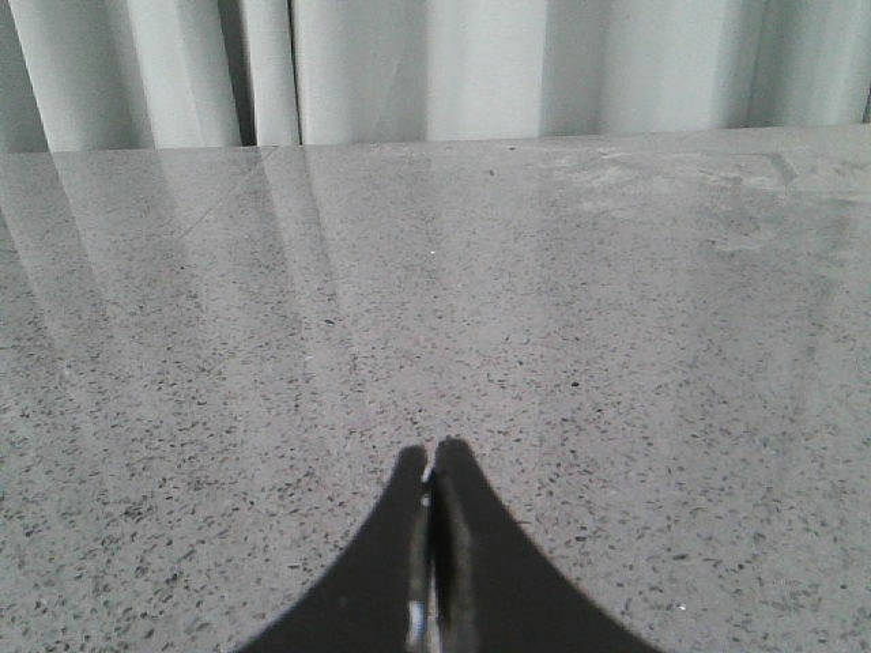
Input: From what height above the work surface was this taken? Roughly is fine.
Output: 16 centimeters.
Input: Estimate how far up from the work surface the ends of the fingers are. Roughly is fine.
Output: 8 centimeters.
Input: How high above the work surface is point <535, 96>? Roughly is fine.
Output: 4 centimeters.
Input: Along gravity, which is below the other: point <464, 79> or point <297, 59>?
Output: Point <464, 79>.
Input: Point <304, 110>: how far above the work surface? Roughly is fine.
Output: 3 centimeters.
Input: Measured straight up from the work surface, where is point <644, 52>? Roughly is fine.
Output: 7 centimeters.
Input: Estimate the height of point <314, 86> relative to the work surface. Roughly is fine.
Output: 6 centimeters.
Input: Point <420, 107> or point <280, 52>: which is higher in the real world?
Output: Point <280, 52>.
